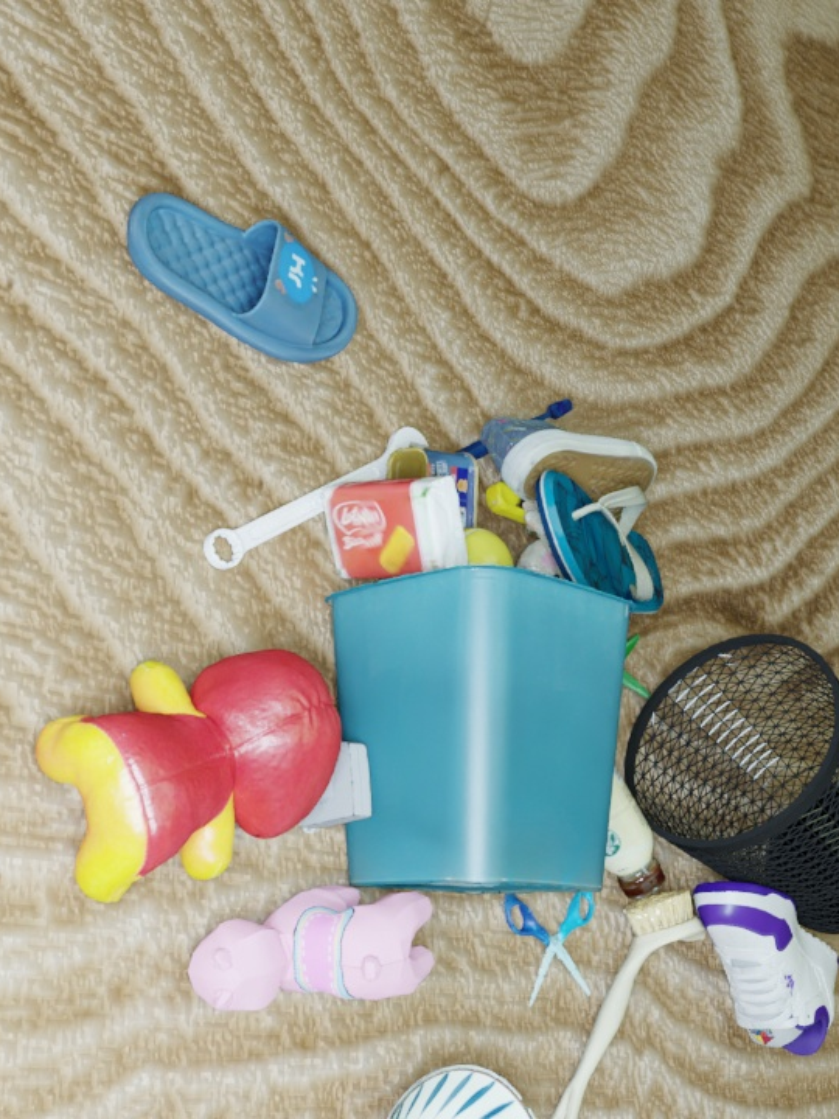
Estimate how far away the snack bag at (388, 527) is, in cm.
110.1
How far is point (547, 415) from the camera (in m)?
1.330
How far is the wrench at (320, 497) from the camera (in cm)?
114.1
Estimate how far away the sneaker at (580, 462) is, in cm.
133.6
